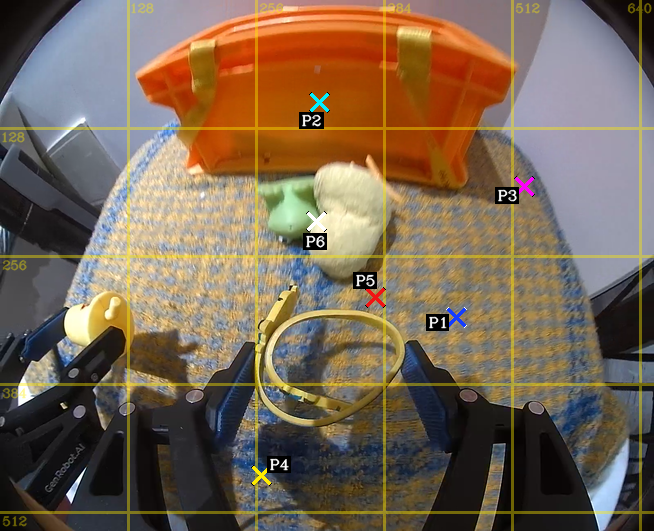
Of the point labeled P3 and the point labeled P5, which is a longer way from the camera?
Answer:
the point labeled P3
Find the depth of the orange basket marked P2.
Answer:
approximately 15.9 cm
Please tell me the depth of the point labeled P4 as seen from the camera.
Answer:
approximately 13.4 cm
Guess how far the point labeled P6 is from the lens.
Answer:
approximately 19.1 cm
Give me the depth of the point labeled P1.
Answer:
approximately 17.8 cm
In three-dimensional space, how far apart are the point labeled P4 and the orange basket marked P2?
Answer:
approximately 28.1 cm
